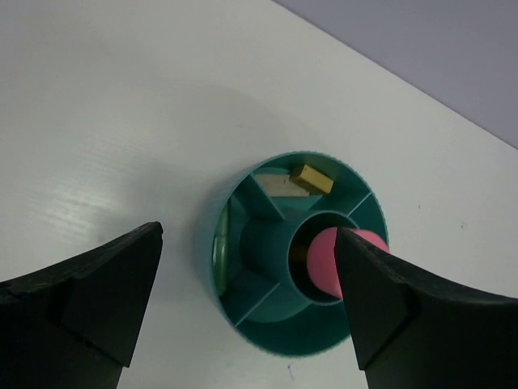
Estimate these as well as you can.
Any idea how far the yellow block near x=306, y=177 is from the round teal organiser near x=251, y=231 in cm? No need to be exact. Just about 7 centimetres.
How long is the yellow block, measured along its longest visible side in cm? No need to be exact. It measures roughly 4 centimetres.
